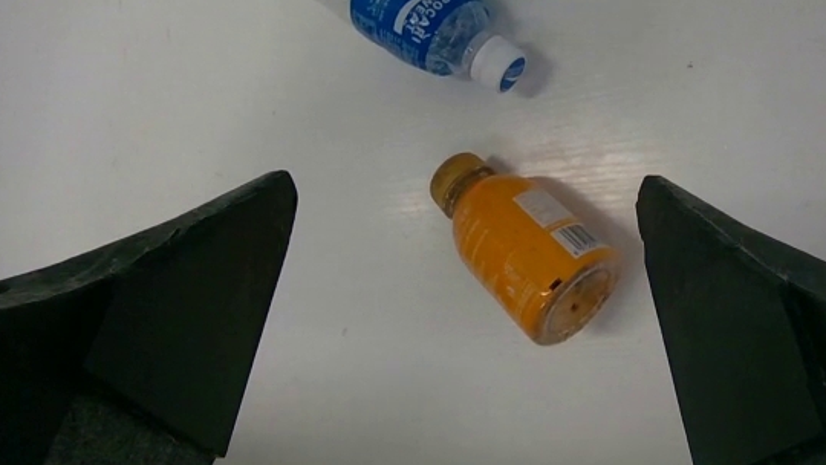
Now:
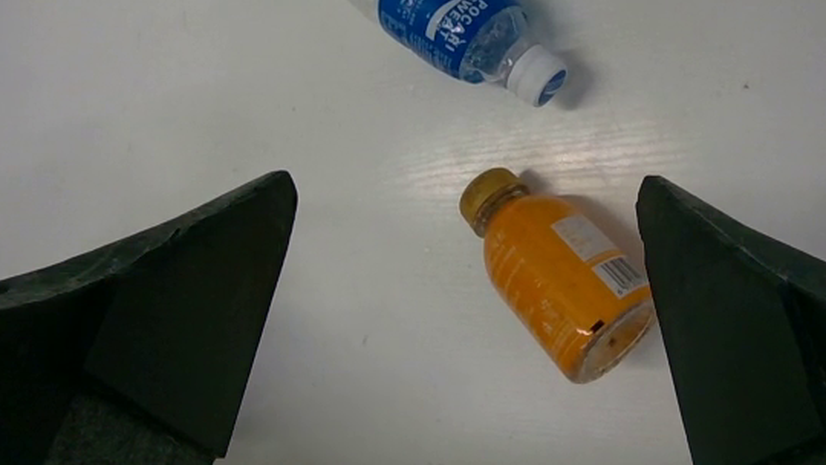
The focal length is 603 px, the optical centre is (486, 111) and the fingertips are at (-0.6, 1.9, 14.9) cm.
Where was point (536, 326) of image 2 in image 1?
[501, 292]
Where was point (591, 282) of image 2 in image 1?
[549, 245]
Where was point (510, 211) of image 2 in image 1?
[475, 189]
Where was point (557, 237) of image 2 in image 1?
[518, 208]
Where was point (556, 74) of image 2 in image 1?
[515, 60]
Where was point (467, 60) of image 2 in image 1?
[433, 52]
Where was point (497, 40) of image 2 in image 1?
[462, 35]
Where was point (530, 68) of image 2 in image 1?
[490, 56]
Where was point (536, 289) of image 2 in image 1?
[499, 256]
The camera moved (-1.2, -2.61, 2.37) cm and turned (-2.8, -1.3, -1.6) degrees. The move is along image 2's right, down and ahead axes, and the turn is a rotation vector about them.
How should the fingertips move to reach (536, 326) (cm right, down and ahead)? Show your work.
In image 1: (501, 292)
Lens distortion: small
Without the rotation = (501, 292) rotated by (2.8, 1.3, 1.6) degrees = (510, 261)
Parallax in y = 261 - 326 = -65 px
Pixels from centre = 261 - 111 = 150 px
Depth = (focal length · move down - pixels from centre · move ahead) / parallax = (603 · (-2.61) - 150 · 2.37) / (-65) = (-1573.83 - 355.5) / (-65) = -1929.33 / (-65) = 29.7 cm
Right of the camera = (x - centre x) · depth / focal length = (536 - 486) · 29.7 / 603 = 2.5 cm
Down from the camera = (y - centre y) · depth / focal length = (326 - 111) · 29.7 / 603 = 10.6 cm
Offset = (right, down, depth) - fingertips = (2.5, 10.6, 29.7) - (-0.6, 1.9, 14.9) = (3.1, 8.7, 14.8) cm
If I closed now, would that point be between the fingertips? no
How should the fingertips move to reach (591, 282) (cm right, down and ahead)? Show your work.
In image 1: (549, 245)
Lens distortion: small
Without the rotation = (549, 245) rotated by (2.8, 1.3, 1.6) degrees = (559, 217)
Parallax in y = 217 - 282 = -65 px
Pixels from centre = 217 - 111 = 106 px
Depth = (focal length · move down - pixels from centre · move ahead) / parallax = (603 · (-2.61) - 106 · 2.37) / (-65) = (-1573.83 - 251.22) / (-65) = -1825.05 / (-65) = 28.1 cm
Right of the camera = (x - centre x) · depth / focal length = (591 - 486) · 28.1 / 603 = 4.9 cm
Down from the camera = (y - centre y) · depth / focal length = (282 - 111) · 28.1 / 603 = 8.0 cm
Offset = (right, down, depth) - fingertips = (4.9, 8.0, 28.1) - (-0.6, 1.9, 14.9) = (5.5, 6.1, 13.2) cm
If I closed now, would that point be between the fingertips? no
